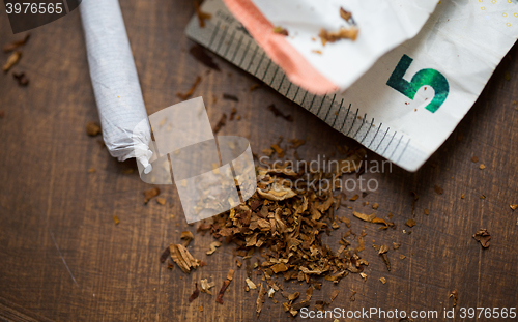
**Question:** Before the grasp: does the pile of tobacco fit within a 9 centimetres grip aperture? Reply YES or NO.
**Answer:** YES

